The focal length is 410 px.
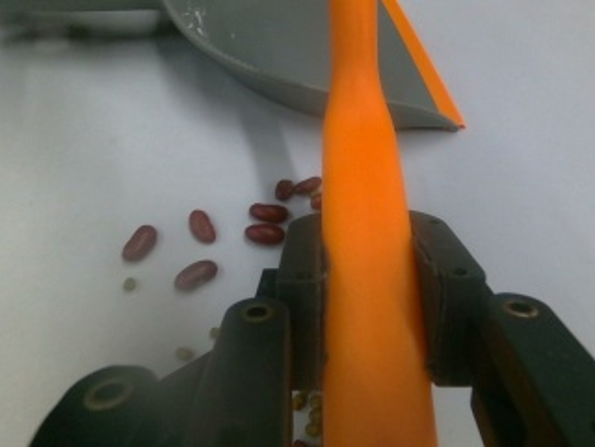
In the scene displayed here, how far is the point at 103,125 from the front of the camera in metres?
0.196

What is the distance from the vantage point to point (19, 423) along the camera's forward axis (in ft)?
0.427

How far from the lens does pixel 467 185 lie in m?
0.194

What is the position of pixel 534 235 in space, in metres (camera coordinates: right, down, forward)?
(0.111, 0.006, 0.181)

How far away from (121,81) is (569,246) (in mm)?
235

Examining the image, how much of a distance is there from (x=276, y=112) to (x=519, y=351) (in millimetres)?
176

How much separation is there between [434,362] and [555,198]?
163mm

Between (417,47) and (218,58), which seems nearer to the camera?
(218,58)

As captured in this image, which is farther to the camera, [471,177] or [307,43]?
[307,43]

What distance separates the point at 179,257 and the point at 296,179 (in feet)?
0.204

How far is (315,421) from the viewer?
11.6 centimetres

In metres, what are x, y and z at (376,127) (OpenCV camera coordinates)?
(0.018, -0.022, 0.092)

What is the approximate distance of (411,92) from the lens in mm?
216

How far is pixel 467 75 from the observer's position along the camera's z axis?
0.240 metres

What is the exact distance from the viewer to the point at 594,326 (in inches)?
6.24

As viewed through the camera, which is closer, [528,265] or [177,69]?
[528,265]

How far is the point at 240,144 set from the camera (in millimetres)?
196
